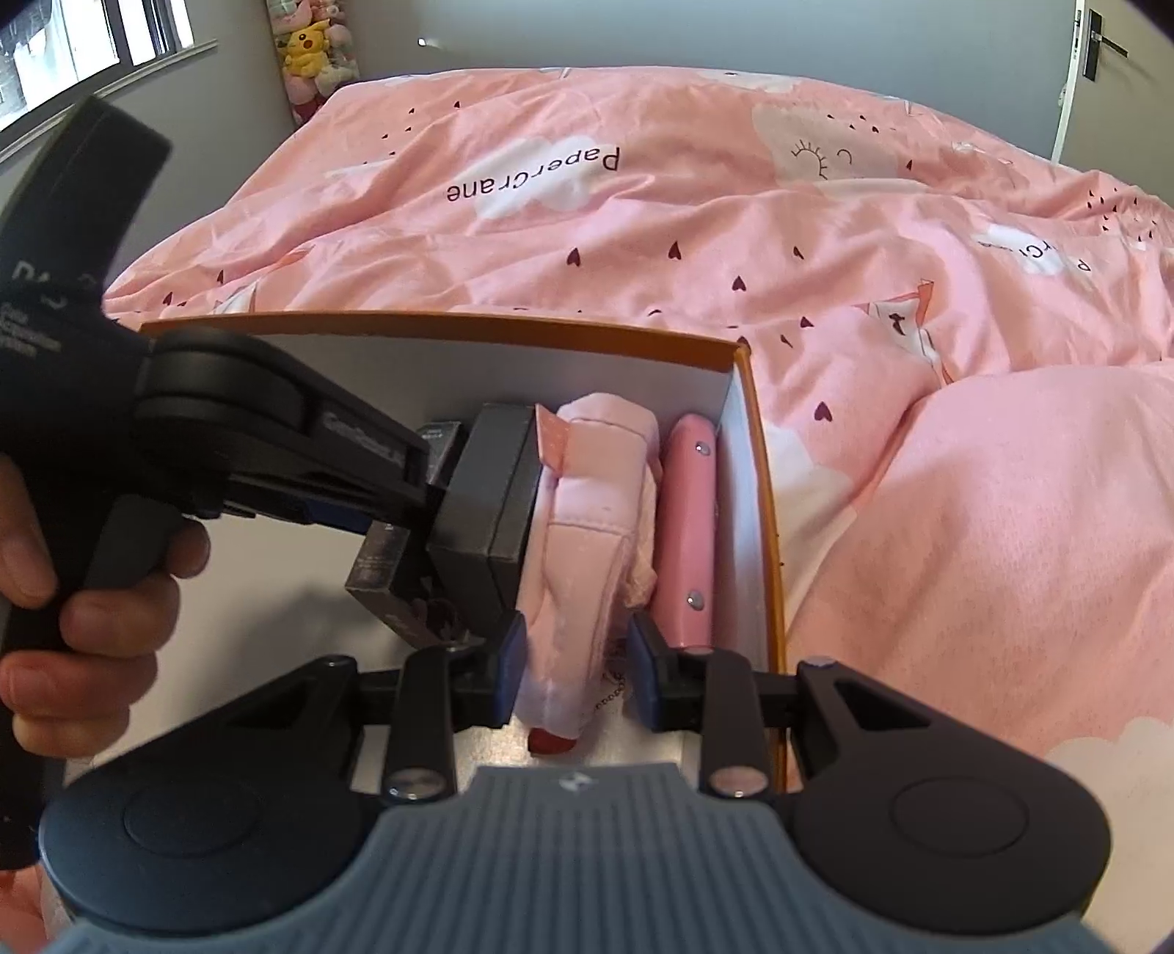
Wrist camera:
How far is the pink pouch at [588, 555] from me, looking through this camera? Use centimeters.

17.7 cm

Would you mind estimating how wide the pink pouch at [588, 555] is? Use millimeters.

43 mm

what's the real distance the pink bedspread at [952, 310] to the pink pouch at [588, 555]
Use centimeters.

36.6 cm

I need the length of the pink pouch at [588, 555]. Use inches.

5.0 in

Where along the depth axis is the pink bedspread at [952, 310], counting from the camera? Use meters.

0.337 m

